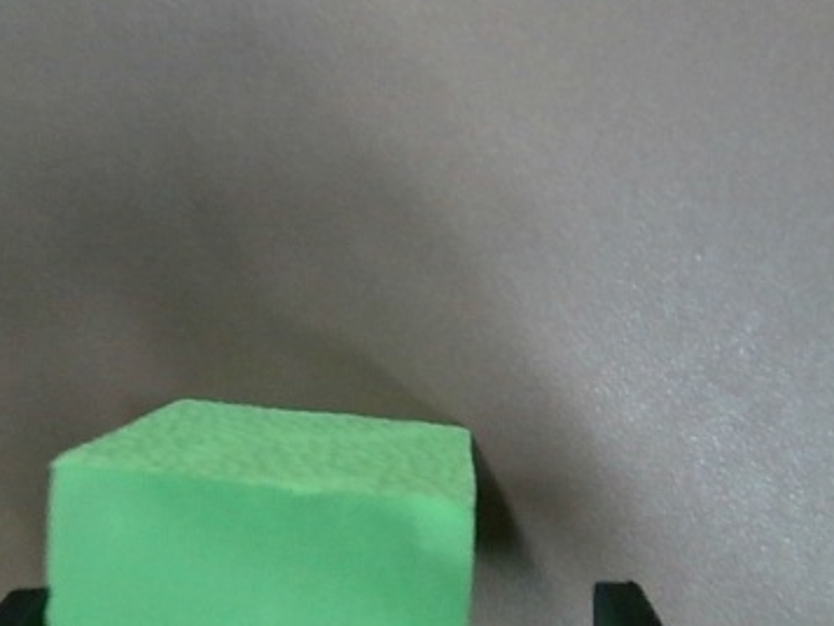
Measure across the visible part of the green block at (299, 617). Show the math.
Real size ≈ 5.8 cm
Edge pixels: (50, 611), (465, 621)
Size in the image = √((465 − 50)² + (621 − 611)²) = 415 px
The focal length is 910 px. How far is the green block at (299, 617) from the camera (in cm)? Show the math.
Depth = focal length × real size / size in the image = 910 × 5.8 / 415 = 12.7 cm
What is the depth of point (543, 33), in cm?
17.8
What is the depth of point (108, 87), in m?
0.185
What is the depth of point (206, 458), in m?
0.136
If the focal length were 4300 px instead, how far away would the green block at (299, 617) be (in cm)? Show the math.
Depth = focal length × real size / size in the image = 4300 × 5.8 / 415 = 60.1 cm
